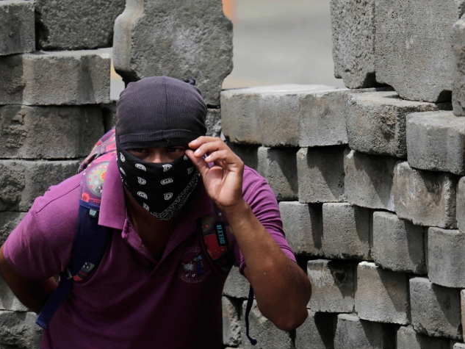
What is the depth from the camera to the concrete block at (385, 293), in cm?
995.3
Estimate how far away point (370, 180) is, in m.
9.836
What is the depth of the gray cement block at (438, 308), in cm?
918.0
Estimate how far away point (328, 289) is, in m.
10.609
